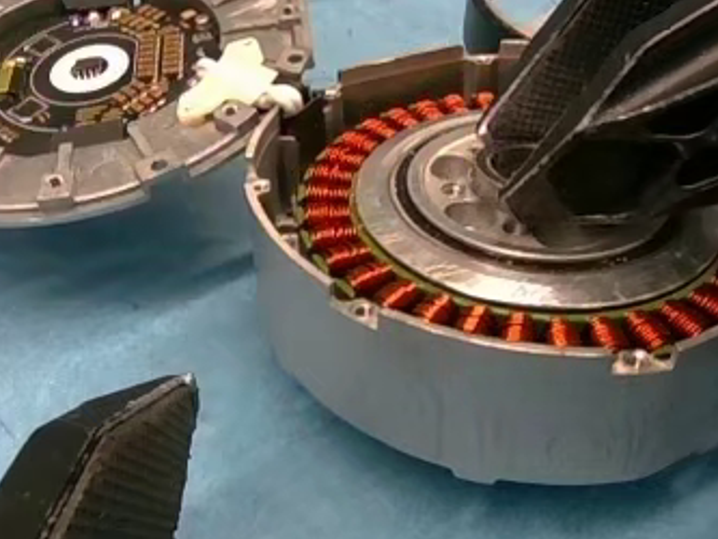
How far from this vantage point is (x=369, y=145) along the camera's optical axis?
0.500 ft

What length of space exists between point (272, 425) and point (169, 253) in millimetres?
51

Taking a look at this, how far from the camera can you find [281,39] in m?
0.169

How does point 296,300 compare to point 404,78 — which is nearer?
point 296,300

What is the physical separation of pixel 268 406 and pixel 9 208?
5.3 centimetres

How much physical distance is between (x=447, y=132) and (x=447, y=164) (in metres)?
0.012

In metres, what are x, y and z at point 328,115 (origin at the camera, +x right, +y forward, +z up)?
(-0.006, 0.159, 0.029)

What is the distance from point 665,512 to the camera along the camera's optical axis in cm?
12.2

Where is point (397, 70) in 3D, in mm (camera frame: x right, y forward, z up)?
(8, 167, 39)

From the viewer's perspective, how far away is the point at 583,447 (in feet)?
0.354

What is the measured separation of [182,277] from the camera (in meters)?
0.163

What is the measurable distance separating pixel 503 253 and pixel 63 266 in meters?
0.089

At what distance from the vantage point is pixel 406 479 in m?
0.126

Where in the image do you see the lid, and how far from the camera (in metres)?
(74,72), 0.173 metres

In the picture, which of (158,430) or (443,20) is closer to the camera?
(158,430)

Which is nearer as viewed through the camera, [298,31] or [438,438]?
[438,438]

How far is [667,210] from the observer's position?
0.400 feet

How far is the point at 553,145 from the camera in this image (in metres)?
0.113
